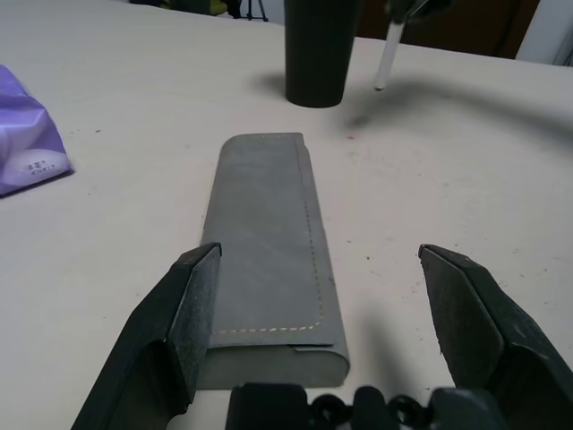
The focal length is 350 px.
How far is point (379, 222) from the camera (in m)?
0.206
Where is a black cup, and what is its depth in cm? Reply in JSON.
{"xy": [319, 26], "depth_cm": 29.6}
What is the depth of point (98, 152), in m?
0.257
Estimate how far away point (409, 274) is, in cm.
17.4
